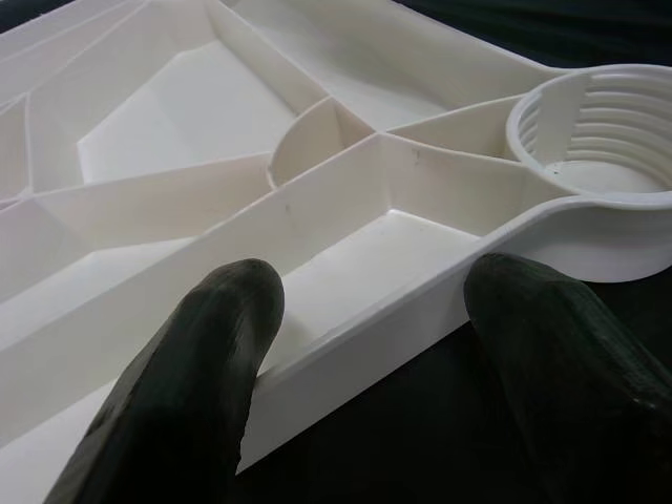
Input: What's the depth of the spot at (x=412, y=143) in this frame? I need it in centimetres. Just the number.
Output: 15.0
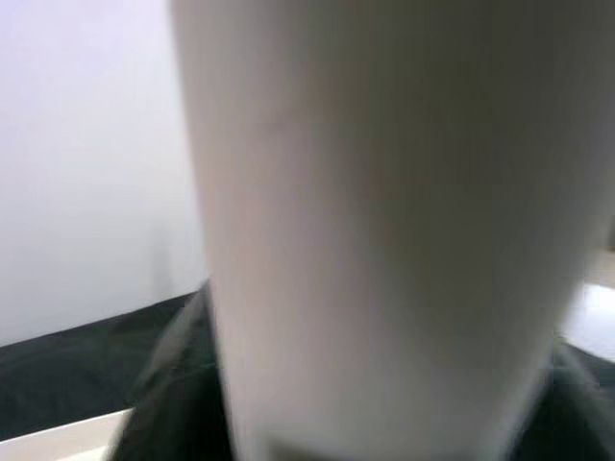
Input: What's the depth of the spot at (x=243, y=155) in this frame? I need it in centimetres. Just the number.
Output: 8.8
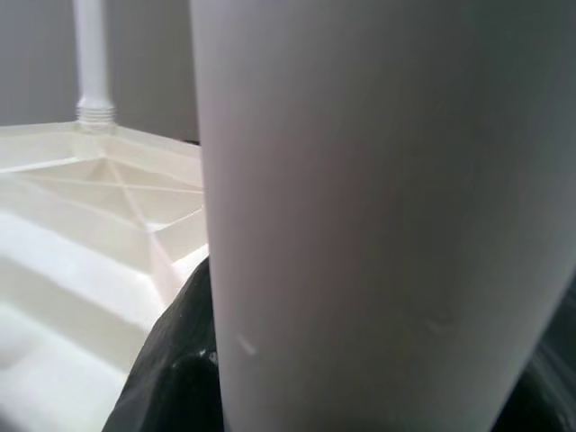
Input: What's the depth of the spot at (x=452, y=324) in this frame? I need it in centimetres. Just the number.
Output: 5.1
